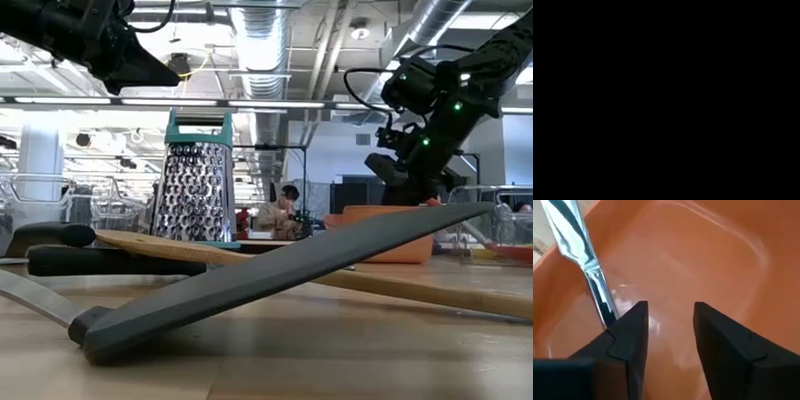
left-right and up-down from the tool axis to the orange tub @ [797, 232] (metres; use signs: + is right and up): 0.090, 0.022
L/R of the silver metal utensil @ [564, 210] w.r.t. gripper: left
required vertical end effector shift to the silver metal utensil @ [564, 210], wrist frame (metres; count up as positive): 0.041
